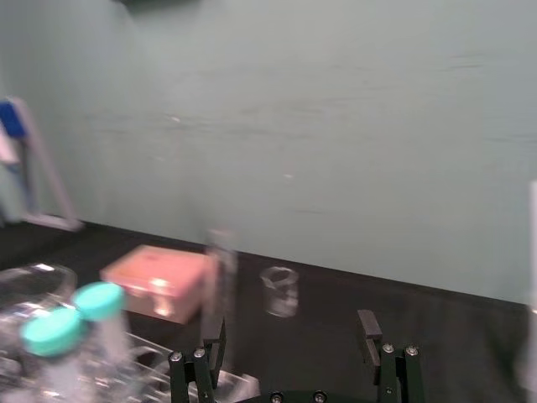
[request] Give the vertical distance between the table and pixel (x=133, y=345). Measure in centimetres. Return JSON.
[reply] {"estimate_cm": 6.6}
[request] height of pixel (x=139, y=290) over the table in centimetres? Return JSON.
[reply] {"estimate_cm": 4.4}
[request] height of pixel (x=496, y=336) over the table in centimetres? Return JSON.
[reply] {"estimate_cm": 0.0}
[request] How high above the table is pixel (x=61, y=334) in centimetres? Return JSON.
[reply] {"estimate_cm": 12.4}
